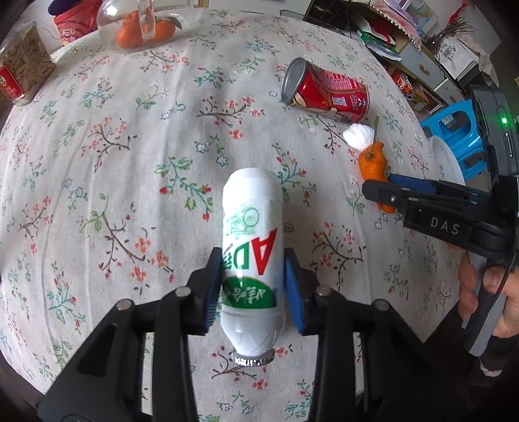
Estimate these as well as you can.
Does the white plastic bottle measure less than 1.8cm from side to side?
no
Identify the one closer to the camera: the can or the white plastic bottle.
The white plastic bottle, I think.
